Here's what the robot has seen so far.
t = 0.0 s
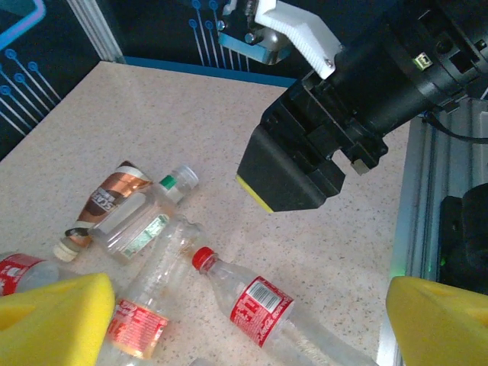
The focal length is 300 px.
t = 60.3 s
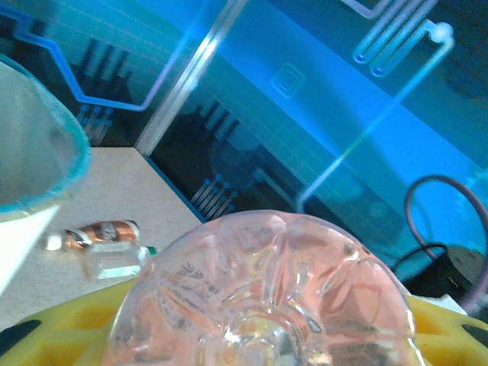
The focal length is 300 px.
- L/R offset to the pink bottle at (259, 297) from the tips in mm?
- Right: 3 millimeters
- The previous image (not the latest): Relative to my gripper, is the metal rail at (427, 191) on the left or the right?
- Right
